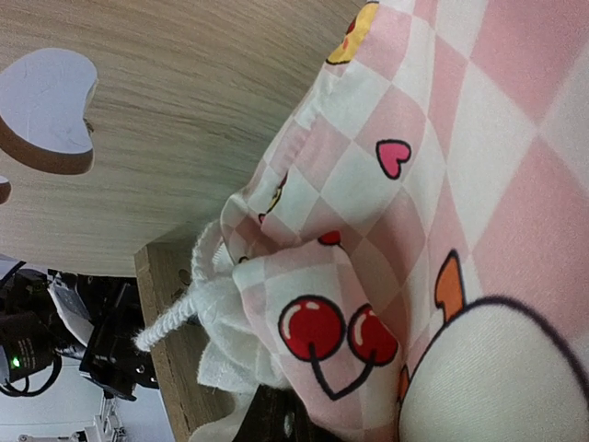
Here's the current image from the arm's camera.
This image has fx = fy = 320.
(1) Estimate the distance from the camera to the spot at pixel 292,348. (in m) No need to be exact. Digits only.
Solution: 0.08
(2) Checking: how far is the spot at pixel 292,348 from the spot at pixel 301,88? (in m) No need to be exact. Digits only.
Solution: 0.09
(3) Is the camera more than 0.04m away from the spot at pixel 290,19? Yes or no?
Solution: Yes
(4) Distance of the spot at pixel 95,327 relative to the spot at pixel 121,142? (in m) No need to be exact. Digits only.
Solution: 0.19
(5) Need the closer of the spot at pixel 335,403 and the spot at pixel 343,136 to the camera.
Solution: spot at pixel 335,403
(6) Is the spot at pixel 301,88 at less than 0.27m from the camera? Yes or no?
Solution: Yes
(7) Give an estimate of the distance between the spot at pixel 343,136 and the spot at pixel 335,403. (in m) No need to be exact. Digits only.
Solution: 0.08
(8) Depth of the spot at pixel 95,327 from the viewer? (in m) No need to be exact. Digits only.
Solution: 0.22
